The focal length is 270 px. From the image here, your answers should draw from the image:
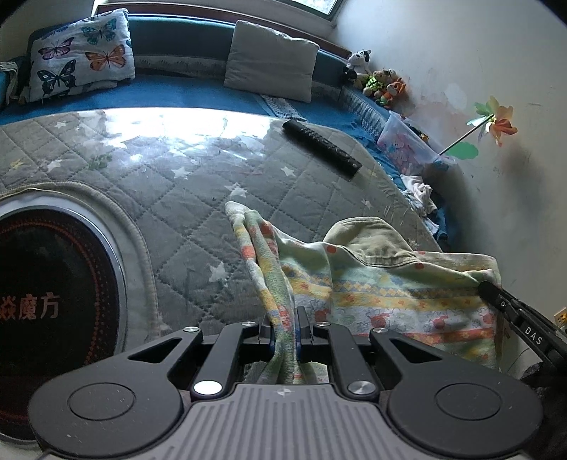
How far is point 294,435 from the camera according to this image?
4.4 cm

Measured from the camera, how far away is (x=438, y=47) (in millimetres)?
1130

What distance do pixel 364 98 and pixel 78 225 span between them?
1.89 m

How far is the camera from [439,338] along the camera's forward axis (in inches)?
7.89

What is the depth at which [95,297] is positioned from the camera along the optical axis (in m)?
0.18

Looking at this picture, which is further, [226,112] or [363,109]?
[363,109]

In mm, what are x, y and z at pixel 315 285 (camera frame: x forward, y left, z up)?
(193, -22, -27)

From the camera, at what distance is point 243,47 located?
4.105 ft

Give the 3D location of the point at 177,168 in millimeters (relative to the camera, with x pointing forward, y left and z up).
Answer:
(299, 136, 100)

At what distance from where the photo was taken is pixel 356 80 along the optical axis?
5.324ft

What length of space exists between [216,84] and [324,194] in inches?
55.96

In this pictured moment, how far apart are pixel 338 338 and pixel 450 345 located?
181 mm

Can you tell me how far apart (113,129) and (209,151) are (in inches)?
6.33

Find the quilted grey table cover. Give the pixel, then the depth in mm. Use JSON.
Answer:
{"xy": [177, 198], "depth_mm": 272}

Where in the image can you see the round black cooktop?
(53, 294)

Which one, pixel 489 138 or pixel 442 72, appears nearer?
pixel 489 138

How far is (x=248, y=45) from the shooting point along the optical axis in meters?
1.24

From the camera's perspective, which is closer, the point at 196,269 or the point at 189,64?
the point at 196,269

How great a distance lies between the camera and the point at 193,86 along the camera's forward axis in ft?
3.99
